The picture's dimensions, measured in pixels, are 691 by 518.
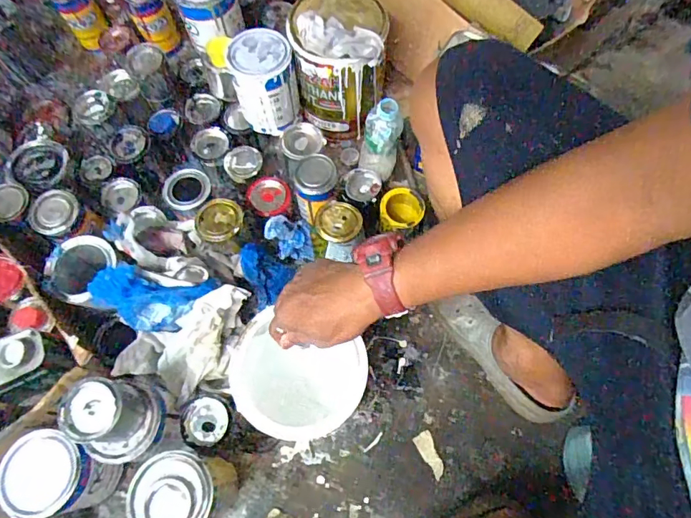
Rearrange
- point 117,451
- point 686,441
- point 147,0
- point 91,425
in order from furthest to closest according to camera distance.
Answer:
point 147,0 > point 117,451 > point 91,425 > point 686,441

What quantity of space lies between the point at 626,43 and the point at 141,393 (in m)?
1.043

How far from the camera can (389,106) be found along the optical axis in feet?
2.299

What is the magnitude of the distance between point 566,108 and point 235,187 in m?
0.625

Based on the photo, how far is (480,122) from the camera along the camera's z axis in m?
0.412

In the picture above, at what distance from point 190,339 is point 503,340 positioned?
0.448 meters

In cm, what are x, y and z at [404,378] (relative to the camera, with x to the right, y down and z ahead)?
(9.6, 19.2, 76.4)

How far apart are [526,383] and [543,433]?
107mm

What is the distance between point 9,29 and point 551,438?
1.183 m

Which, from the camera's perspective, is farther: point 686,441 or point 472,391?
point 472,391

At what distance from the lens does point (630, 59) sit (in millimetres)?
937

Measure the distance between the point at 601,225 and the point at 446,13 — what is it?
57.6 cm

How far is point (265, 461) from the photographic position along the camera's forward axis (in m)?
0.718

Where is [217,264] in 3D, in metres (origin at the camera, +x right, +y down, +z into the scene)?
(-0.201, 0.008, 0.743)

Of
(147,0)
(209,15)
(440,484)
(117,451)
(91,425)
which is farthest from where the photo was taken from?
(147,0)

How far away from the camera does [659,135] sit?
0.302 meters

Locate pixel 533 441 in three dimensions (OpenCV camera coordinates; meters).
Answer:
(0.280, 0.272, 0.708)

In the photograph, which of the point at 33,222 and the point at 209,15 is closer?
the point at 33,222

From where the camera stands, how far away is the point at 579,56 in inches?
37.08

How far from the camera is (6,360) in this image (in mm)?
592

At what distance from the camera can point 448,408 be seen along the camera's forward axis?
745 millimetres

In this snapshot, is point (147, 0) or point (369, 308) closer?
point (369, 308)

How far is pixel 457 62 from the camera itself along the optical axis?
416mm
